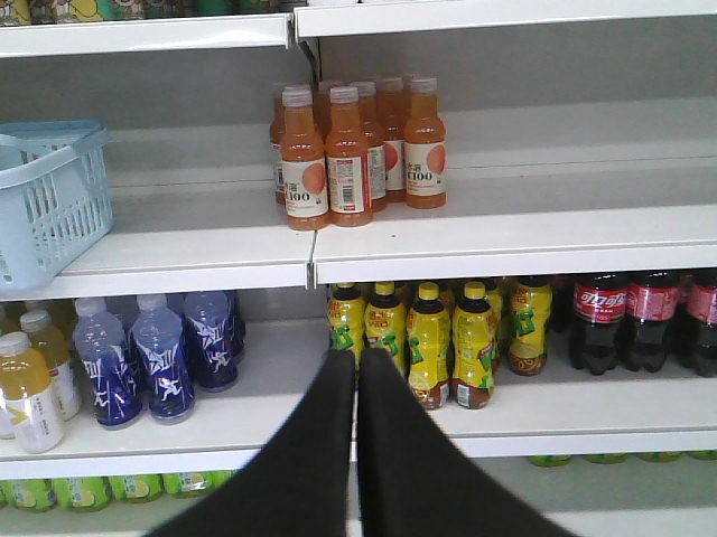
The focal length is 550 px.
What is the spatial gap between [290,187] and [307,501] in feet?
2.472

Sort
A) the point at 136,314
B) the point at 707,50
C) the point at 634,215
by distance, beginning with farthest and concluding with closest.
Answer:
the point at 707,50 > the point at 136,314 > the point at 634,215

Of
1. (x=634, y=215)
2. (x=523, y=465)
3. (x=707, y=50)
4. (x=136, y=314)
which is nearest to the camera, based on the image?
(x=634, y=215)

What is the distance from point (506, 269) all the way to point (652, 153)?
487mm

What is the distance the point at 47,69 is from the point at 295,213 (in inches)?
20.84

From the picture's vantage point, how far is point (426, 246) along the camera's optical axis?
744 mm

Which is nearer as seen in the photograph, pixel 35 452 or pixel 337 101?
pixel 337 101

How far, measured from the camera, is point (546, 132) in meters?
0.998

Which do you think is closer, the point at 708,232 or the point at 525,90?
the point at 708,232

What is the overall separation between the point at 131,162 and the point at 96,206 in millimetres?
241

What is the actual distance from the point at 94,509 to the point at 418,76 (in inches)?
38.58

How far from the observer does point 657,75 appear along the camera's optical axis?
3.136 ft

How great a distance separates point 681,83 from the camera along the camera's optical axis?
3.148 feet

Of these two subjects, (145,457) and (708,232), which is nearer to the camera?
(708,232)

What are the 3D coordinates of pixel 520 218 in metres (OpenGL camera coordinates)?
(0.243, 0.048, -0.818)

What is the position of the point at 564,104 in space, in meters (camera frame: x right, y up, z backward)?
(0.367, 0.259, -0.979)

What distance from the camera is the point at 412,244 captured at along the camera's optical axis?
75.4cm

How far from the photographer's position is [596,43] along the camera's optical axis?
0.939m

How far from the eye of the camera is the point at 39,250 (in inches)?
26.47

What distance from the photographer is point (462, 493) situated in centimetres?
6.7

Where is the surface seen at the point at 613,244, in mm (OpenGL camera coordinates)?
(332, 9, -716)

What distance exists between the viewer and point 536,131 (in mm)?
998

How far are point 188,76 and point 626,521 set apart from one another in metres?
1.088
